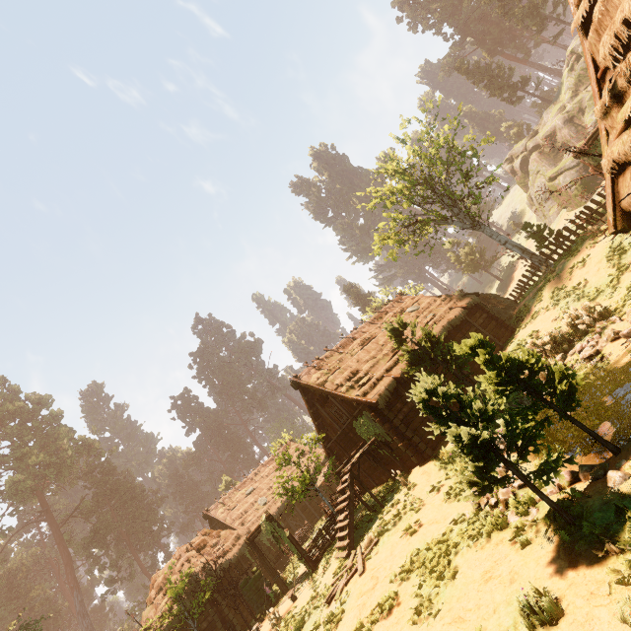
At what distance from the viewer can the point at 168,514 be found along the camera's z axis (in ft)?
246

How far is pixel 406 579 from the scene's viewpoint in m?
8.48

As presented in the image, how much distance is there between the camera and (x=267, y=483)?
3192cm

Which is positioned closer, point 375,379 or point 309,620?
point 309,620

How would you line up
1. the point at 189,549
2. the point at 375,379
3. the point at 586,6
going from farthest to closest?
the point at 189,549, the point at 375,379, the point at 586,6

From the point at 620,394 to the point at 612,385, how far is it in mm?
749

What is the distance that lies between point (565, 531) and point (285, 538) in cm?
1496

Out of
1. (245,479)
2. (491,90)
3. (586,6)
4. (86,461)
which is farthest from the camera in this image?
(86,461)

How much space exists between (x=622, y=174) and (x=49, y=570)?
91.4 m

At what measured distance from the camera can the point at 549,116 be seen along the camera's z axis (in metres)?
45.5

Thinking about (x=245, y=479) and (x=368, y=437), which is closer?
(x=368, y=437)

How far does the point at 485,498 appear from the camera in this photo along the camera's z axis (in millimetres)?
8672

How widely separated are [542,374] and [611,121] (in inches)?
415

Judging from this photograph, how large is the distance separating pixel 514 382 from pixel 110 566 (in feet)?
198

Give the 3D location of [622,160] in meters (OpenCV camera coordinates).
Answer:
(5.26, -2.66, 5.40)

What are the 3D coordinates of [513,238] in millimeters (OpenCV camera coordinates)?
(40139, -15715, 64062)

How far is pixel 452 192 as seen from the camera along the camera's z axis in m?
23.7

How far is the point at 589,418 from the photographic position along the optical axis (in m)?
9.79

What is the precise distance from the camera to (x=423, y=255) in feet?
262

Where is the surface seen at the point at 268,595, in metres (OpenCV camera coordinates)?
(-2.67, 16.00, 18.00)

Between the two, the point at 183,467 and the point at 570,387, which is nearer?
the point at 570,387

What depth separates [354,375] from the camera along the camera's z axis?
17953 millimetres

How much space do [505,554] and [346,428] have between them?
1215 cm
